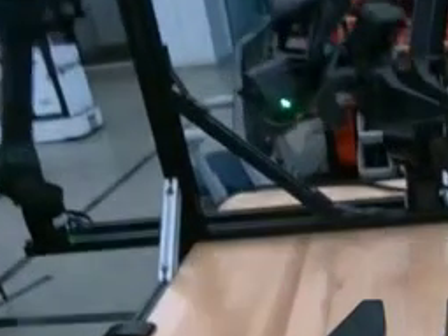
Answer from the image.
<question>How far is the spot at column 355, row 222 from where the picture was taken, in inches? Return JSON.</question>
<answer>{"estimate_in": 32.8}</answer>
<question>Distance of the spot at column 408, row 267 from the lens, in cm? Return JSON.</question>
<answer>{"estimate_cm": 69.8}</answer>
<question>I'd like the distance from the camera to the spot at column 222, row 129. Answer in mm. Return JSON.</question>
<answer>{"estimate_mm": 853}</answer>
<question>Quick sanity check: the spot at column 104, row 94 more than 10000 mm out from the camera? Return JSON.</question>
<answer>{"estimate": false}</answer>
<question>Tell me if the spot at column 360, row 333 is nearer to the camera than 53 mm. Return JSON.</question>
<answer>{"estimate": false}</answer>
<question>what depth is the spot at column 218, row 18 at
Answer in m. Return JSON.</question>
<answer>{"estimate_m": 5.636}</answer>
